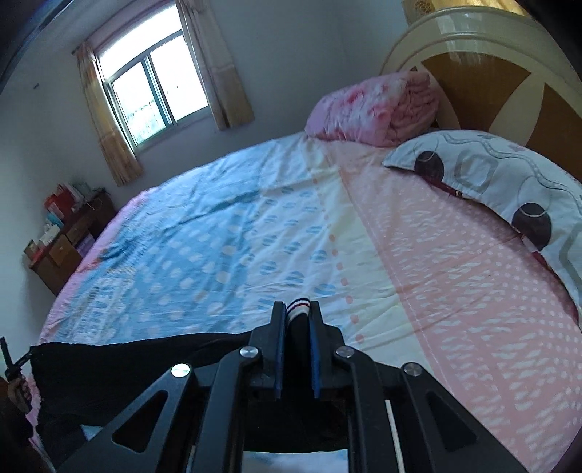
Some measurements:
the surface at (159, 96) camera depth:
1.52 m.
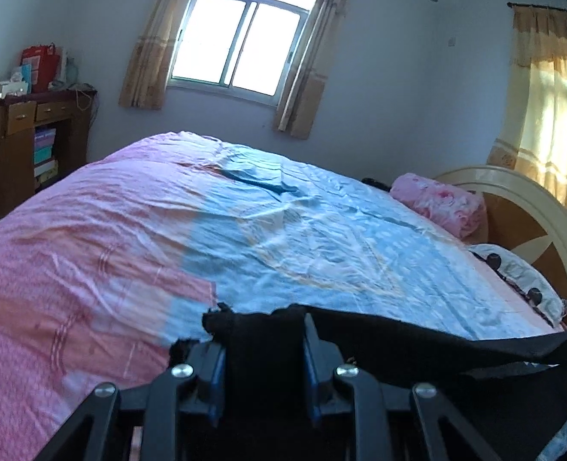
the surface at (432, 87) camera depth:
2.00 m.
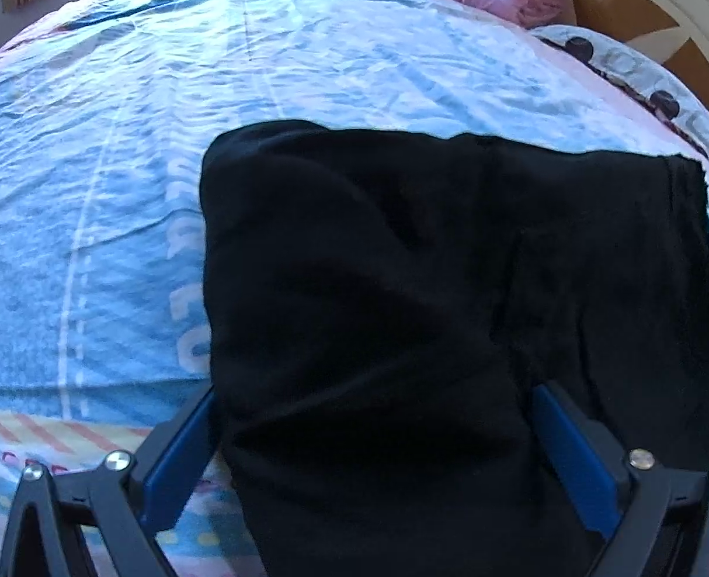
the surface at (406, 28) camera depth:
0.43 m.
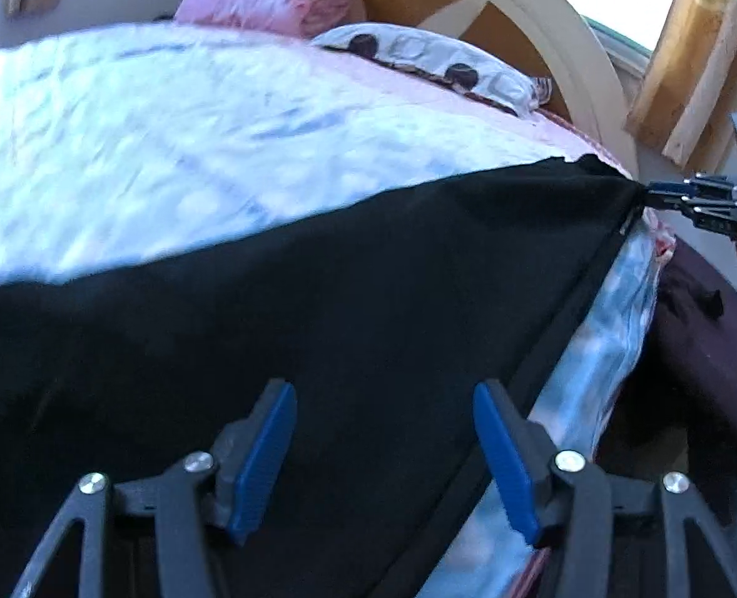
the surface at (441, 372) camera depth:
0.20 m.
